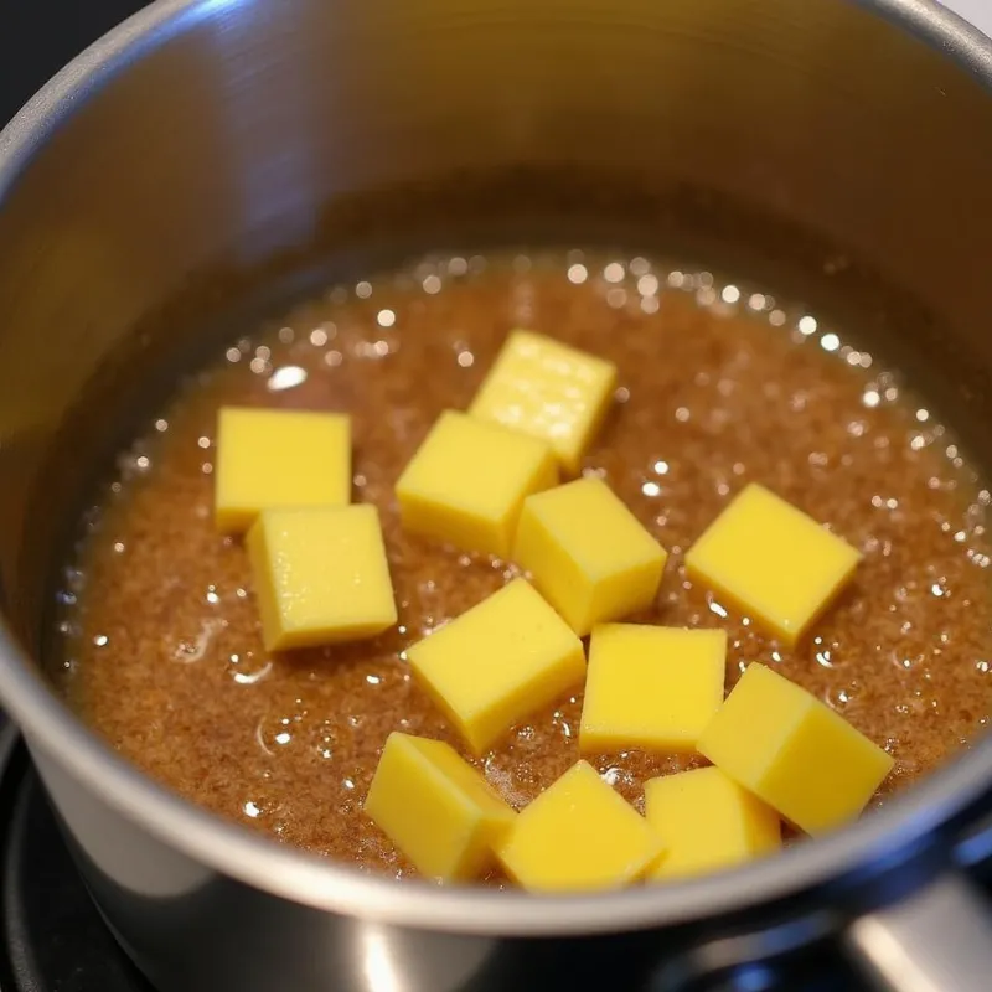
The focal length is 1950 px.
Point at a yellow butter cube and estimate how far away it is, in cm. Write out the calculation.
Location: (794, 750)
Edge pixels: (722, 706), (866, 800)
Size in the image = √((866 − 722)² + (800 − 706)²) = 172 px
Real size ≈ 2.5 cm
Depth = focal length × real size ÷ size in the image = 1950 × 2.5 ÷ 172 = 28.3 cm
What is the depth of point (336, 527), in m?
0.312
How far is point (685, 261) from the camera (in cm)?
36.7
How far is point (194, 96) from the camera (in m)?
0.314
